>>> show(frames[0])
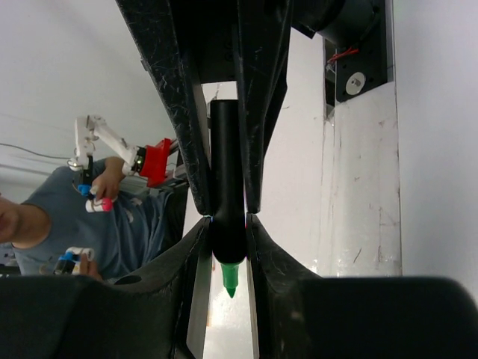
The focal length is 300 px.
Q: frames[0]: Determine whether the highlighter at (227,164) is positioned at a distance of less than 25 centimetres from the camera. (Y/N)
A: Y
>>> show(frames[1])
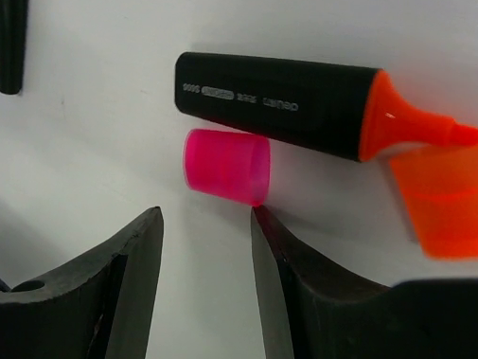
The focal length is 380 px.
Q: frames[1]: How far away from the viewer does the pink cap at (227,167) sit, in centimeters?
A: 13.6 centimetres
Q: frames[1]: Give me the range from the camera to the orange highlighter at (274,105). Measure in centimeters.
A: 12.1 centimetres
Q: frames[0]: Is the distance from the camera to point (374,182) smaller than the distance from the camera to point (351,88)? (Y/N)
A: Y
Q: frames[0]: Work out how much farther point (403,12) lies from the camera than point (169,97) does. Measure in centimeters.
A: 23.0 centimetres
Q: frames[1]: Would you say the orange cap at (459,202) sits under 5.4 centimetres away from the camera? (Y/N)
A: N
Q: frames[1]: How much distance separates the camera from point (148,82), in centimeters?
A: 16.2 centimetres
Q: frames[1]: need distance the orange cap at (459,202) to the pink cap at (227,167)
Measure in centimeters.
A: 7.2 centimetres
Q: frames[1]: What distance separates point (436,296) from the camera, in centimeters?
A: 3.4 centimetres
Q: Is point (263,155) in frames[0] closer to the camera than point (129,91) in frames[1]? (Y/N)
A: Y
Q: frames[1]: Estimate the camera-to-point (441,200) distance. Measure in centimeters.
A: 10.5 centimetres
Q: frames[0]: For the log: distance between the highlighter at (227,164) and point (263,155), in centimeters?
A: 1.6 centimetres
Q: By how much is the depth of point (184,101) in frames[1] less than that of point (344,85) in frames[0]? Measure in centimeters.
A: 25.5 centimetres
